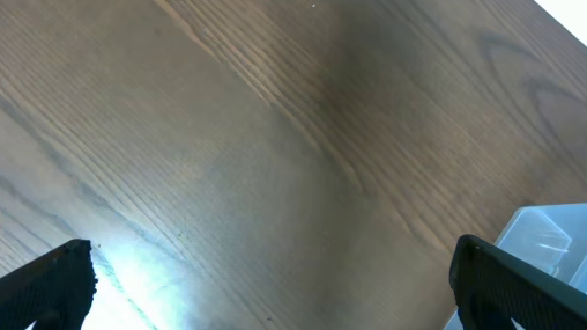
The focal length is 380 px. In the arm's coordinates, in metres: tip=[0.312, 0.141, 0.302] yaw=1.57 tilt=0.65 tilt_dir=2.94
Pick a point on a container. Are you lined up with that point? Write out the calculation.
Container: at (571, 239)
Spot straight below the gripper: (218, 207)
Gap right in the image ~ 0.339 m
Gap up in the image ~ -0.026 m
Image right, in the arm's axes = (cos(yaw), sin(yaw)) = (cos(1.57), sin(1.57)) = (0.001, 1.000)
Image up, in the arm's axes = (-sin(yaw), cos(yaw)) = (-1.000, 0.001)
Move = gap right * image right + gap up * image up = 0.339 * (0.001, 1.000) + (-0.026) * (-1.000, 0.001) = (0.026, 0.339) m
Target = tip + move = (0.312, 0.141) + (0.026, 0.339) = (0.338, 0.480) m
Distance to move = sqrt(0.026**2 + 0.339**2) = 0.340 m
Lined up (within 0.02 m)? 0.340 >= 0.02, so no
